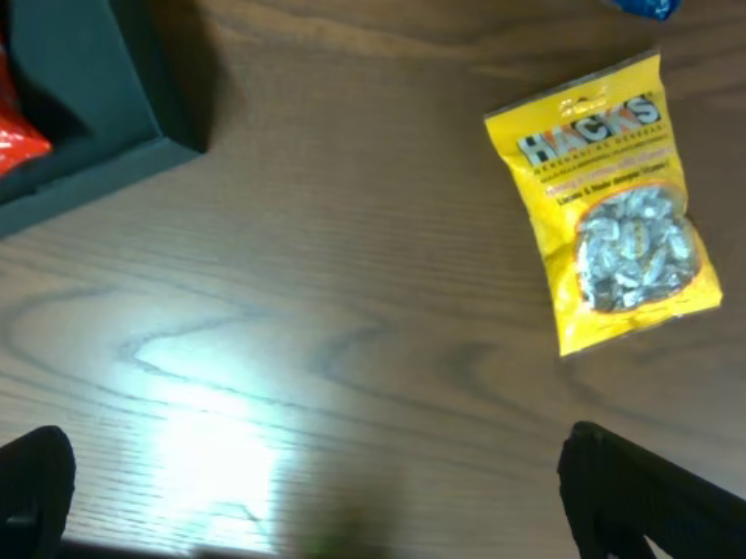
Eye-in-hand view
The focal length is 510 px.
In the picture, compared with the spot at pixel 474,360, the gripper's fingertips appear lower.
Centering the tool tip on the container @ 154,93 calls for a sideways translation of 90 mm to the left.
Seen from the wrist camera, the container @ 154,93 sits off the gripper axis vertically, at 48 mm up.
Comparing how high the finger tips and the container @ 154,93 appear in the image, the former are lower.
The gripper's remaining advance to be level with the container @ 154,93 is 228 mm.
